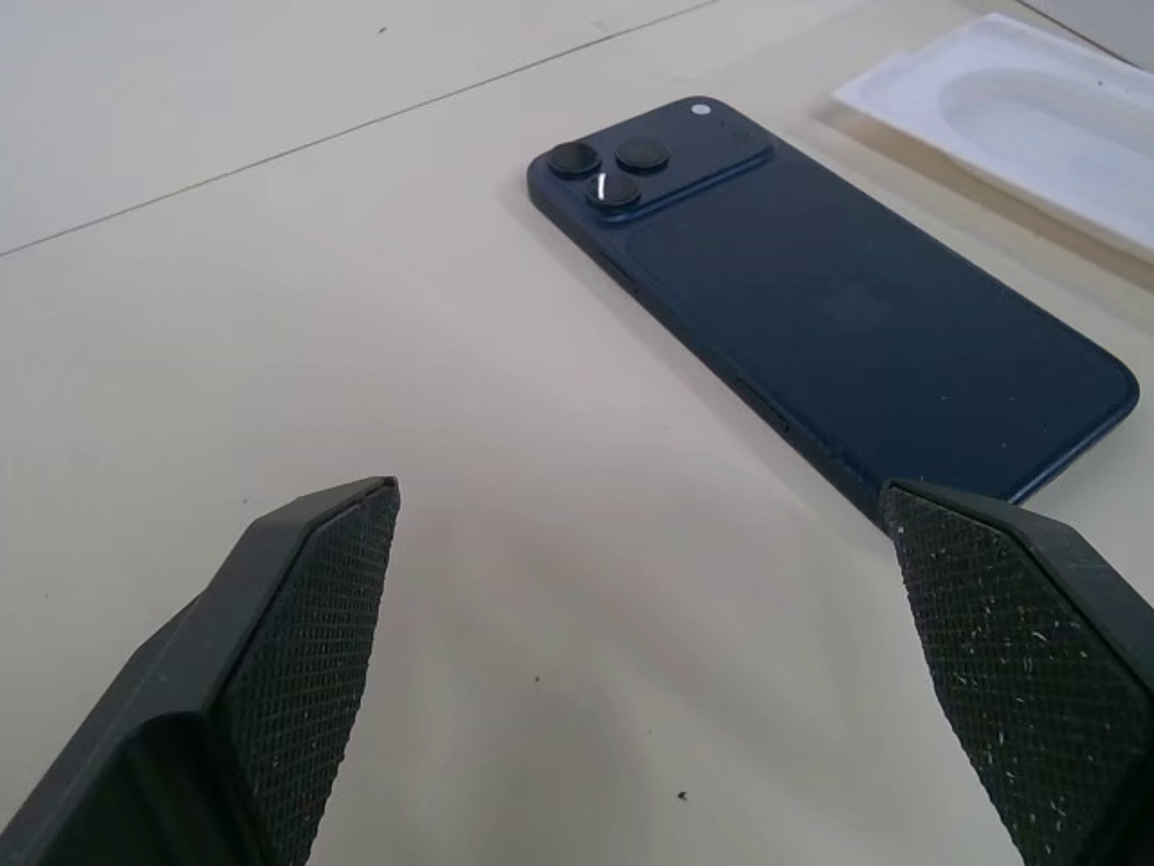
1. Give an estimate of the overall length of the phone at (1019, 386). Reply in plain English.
Probably 15.2 cm.
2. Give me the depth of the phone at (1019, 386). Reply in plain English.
The phone at (1019, 386) sits about 15.7 cm away.
